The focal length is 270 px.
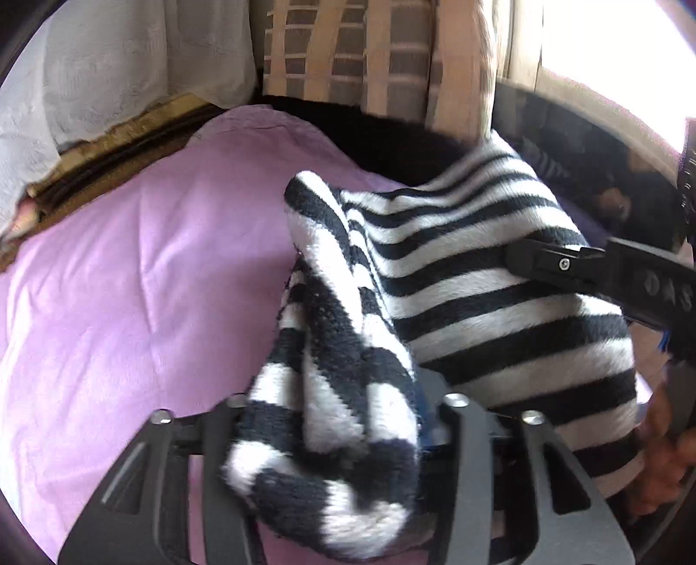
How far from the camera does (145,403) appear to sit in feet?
0.411

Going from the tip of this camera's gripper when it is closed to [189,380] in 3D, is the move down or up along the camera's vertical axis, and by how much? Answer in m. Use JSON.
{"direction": "down", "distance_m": 0.025}

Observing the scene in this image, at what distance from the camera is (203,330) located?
0.541 ft

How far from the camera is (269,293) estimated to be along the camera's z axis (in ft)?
0.625

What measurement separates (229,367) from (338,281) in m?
0.106

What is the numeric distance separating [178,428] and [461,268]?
14.2 cm

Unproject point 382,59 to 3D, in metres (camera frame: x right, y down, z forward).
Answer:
(0.036, -0.227, 0.195)

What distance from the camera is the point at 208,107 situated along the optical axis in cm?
39.6

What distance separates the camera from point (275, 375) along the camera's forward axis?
8.1 cm

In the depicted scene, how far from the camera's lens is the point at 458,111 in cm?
16.5

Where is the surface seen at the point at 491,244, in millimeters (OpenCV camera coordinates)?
(75, -21, 124)

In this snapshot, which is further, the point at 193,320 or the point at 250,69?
the point at 250,69

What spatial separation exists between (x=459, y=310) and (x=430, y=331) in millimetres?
18

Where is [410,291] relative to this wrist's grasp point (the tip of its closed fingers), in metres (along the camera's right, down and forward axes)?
(0.034, -0.032, 0.009)

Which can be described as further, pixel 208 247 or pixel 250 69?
pixel 250 69

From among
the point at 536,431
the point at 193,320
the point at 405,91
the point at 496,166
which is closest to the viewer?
the point at 536,431

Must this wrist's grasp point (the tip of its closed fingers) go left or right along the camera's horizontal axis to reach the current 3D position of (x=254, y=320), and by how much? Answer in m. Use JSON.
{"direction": "left", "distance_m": 0.062}

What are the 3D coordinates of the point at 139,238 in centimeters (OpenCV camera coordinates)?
(-20.4, -4.7, 20.4)

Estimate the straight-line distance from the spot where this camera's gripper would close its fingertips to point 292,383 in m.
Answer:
0.054

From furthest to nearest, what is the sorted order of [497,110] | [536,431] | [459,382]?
[497,110] > [459,382] > [536,431]

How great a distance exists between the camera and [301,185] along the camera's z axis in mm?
120

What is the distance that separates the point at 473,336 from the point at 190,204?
276 mm

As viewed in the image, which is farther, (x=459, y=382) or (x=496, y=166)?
(x=496, y=166)

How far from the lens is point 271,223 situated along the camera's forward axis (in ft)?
0.788

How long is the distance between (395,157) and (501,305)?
241 millimetres

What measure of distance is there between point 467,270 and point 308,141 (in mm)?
306

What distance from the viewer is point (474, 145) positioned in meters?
0.169
